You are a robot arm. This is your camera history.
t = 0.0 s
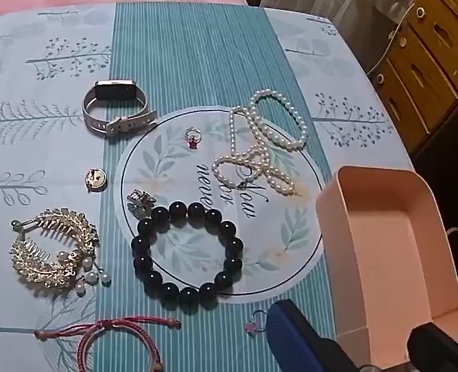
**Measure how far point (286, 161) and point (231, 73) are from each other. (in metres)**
0.134

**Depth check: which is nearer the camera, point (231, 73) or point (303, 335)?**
point (303, 335)

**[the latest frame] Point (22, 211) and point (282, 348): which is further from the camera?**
point (22, 211)

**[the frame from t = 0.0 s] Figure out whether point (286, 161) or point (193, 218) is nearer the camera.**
point (193, 218)

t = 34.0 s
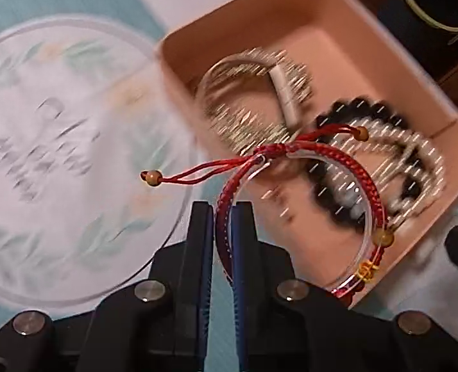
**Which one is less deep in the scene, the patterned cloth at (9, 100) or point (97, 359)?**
point (97, 359)

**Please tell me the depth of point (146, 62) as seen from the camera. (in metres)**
0.253

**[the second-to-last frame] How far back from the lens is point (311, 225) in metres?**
0.327

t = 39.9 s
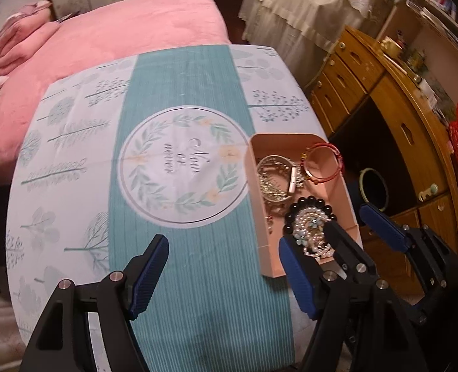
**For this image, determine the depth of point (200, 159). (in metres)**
0.278

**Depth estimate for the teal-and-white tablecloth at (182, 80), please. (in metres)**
0.340

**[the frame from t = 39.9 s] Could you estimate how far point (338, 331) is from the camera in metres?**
0.045

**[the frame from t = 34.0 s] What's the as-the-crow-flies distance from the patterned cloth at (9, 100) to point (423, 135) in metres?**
0.286

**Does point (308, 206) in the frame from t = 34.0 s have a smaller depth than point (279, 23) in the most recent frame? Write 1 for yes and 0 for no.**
1

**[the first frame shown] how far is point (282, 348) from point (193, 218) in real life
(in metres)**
0.205

